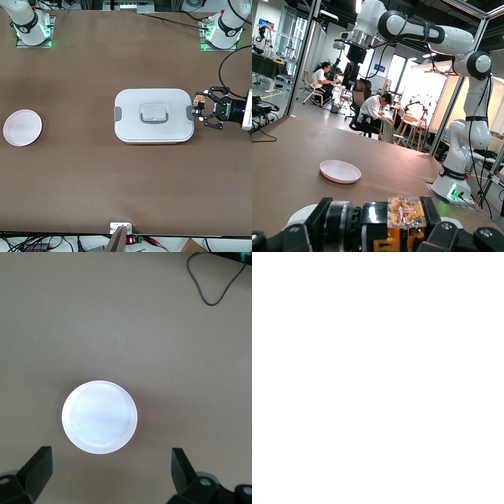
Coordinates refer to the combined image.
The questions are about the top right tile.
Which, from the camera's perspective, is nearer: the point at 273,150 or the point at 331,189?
the point at 331,189

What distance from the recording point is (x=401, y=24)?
0.73 m

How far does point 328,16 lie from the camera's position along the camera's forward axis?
129.3 centimetres

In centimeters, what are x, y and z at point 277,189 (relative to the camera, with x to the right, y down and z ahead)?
(-33.1, 20.9, 68.5)

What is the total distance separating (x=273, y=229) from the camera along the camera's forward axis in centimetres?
52.7

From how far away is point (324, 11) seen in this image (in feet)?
4.21

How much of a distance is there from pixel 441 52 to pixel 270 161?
33.35 inches

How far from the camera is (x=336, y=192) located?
76.7 cm

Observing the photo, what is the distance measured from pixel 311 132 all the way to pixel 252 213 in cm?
79.9

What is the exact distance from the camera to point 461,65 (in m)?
0.89

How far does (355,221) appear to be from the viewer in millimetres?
127

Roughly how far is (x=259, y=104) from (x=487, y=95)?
1.33 meters

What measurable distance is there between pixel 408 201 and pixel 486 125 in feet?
2.97

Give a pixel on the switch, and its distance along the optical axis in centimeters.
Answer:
(402, 217), 12.3 centimeters

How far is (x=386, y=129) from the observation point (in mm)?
2460

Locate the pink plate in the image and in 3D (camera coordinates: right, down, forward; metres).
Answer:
(340, 172), at (-0.166, 0.204, 0.913)

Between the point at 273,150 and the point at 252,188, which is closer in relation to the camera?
the point at 252,188

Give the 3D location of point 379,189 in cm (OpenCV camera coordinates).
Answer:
(0.9, 27.8, 89.2)

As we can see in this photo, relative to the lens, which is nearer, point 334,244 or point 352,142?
point 334,244
